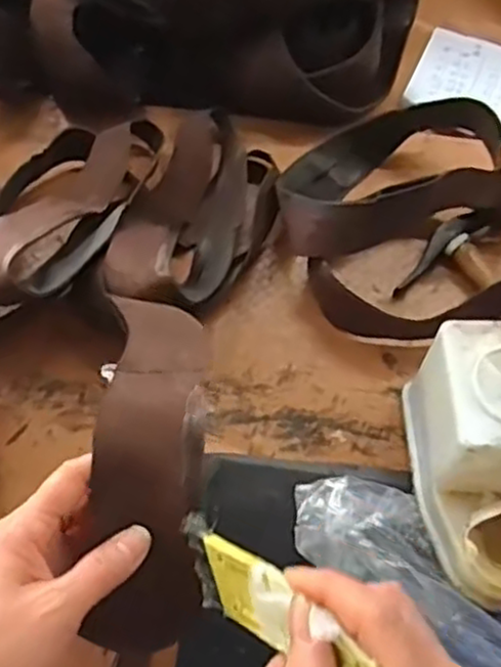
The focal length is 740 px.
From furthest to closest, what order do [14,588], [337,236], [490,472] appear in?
1. [337,236]
2. [490,472]
3. [14,588]

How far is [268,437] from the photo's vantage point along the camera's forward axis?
2.246 feet

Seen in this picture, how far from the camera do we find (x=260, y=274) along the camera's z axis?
74.8 centimetres

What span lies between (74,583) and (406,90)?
0.711m

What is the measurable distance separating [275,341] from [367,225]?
14.0 centimetres

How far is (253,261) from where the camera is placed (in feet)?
2.471

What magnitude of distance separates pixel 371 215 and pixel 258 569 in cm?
41.5

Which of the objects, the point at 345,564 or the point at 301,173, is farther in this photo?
the point at 301,173

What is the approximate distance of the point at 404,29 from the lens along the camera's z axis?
2.756ft

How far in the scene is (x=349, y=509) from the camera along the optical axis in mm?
600

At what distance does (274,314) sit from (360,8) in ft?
1.095

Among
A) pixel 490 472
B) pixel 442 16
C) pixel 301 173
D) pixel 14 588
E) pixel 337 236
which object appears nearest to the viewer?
pixel 14 588

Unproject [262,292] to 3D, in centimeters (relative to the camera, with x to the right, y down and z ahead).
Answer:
(1.1, -4.1, 74.0)

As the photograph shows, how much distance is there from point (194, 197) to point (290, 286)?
139 mm

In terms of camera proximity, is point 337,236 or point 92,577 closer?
point 92,577

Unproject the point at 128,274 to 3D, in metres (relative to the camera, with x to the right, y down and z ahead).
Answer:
(-0.109, -0.052, 0.650)

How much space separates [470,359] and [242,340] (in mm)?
220

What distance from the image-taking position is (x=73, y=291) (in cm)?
71.3

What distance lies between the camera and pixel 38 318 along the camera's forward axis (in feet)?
2.332

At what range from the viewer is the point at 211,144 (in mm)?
782

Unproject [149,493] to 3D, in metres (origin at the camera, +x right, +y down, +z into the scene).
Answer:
(-0.052, 0.081, 0.370)

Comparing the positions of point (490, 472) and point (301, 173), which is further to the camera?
point (301, 173)

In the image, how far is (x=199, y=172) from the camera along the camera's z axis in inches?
30.49
